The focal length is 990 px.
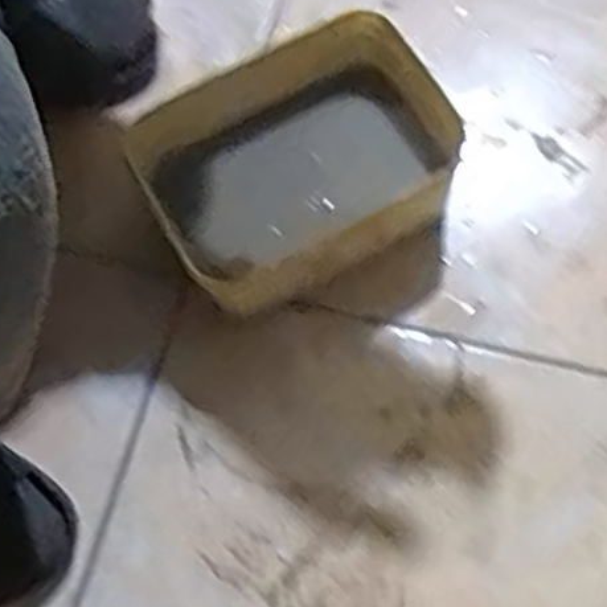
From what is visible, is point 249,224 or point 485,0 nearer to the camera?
point 249,224

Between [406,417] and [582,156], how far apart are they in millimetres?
234

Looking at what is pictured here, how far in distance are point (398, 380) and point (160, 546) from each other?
0.606 feet

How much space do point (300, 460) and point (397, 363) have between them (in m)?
0.091

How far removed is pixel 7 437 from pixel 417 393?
0.265 meters

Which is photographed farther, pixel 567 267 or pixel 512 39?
pixel 512 39

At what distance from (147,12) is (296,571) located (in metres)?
0.416

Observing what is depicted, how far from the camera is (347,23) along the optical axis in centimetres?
66.2

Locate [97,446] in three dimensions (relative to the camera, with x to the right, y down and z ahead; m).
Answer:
(-0.132, 0.092, 0.644)

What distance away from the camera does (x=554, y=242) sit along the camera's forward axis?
0.680 m

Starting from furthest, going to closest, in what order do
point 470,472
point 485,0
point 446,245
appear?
point 485,0 → point 446,245 → point 470,472

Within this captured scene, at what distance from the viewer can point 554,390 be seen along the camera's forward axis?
64.1cm

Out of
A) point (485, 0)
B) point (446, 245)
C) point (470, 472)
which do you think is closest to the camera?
point (470, 472)

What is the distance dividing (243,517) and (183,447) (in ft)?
0.200

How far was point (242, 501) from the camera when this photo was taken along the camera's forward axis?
0.628 meters

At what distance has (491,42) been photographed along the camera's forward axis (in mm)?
743

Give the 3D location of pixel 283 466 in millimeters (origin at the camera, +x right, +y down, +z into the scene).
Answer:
(-13, 104, 633)

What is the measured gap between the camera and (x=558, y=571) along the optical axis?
0.599 meters

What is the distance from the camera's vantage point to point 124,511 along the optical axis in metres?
0.629

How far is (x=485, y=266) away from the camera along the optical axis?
679 millimetres

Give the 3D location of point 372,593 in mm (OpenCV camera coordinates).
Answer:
(42, 177, 600)

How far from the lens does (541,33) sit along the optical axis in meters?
0.743

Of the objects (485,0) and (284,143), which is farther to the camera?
(485,0)
